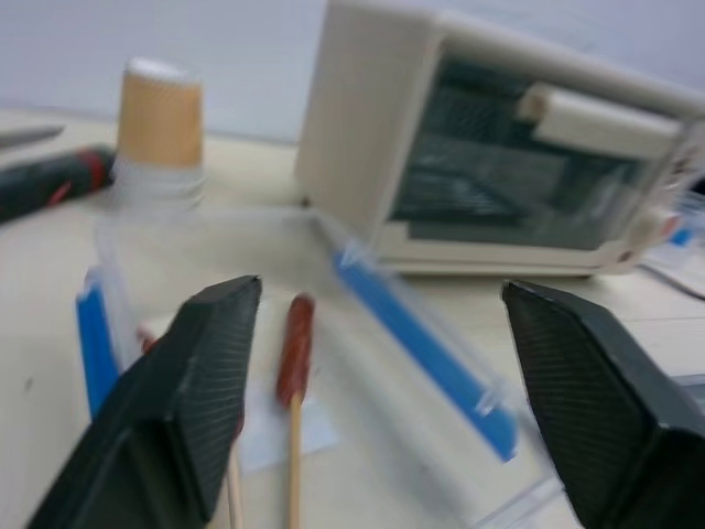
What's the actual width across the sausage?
1.6 cm
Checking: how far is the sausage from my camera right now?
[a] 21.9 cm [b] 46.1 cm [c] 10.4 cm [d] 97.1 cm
a
